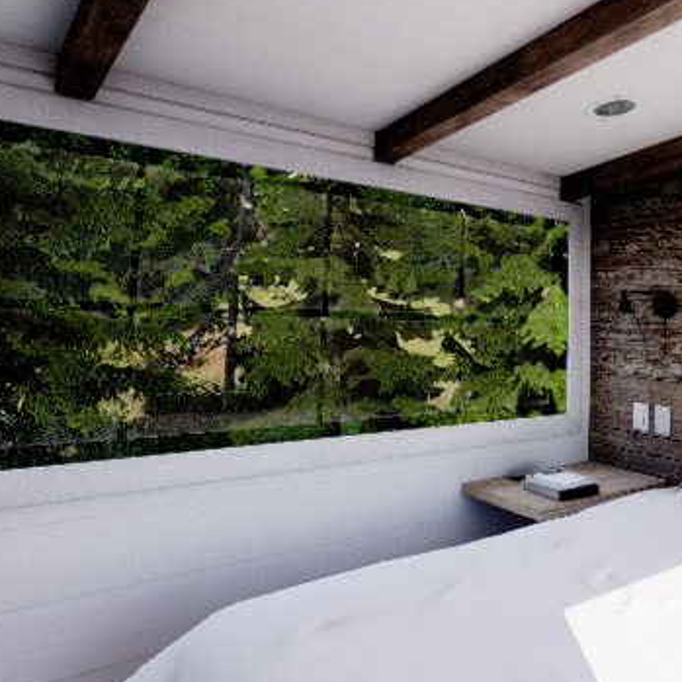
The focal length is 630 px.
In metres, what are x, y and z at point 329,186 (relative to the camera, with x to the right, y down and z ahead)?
(-0.21, -3.31, 12.83)

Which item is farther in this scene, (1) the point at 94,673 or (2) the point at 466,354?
(2) the point at 466,354

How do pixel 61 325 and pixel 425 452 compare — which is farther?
pixel 61 325

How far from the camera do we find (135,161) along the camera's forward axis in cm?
3662

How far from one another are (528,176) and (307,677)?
2366mm

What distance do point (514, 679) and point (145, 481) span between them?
126 cm

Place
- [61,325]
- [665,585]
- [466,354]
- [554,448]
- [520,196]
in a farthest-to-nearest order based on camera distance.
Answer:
[466,354], [61,325], [554,448], [520,196], [665,585]

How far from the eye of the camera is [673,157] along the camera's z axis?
251 cm

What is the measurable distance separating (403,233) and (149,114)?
40.3 feet

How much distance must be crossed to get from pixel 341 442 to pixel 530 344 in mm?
10008

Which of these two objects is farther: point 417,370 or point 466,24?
point 417,370

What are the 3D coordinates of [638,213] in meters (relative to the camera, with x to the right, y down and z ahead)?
(1.48, -0.64, 2.93)

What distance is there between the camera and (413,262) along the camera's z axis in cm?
3684

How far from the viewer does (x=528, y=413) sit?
12007mm

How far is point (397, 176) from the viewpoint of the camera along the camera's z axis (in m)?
2.48

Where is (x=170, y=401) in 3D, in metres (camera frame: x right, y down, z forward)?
(-5.32, 1.73, 21.01)

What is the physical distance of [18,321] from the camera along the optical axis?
24.3ft

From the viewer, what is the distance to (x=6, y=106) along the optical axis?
1.77 metres

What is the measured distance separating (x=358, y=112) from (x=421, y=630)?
1676 mm

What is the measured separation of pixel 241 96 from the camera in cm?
210

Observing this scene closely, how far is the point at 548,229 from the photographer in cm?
1176

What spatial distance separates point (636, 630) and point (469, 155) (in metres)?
1.95

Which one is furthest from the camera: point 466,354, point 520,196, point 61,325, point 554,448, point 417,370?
point 466,354
